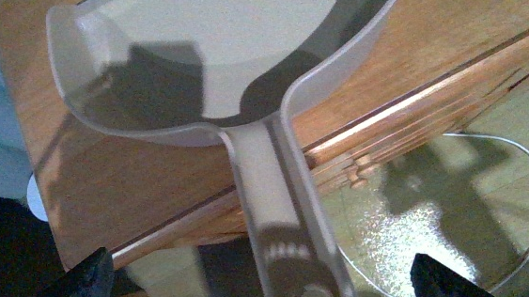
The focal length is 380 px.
Is 2.5 cm more than the distance from the fingertips to the dustpan handle?
=> no
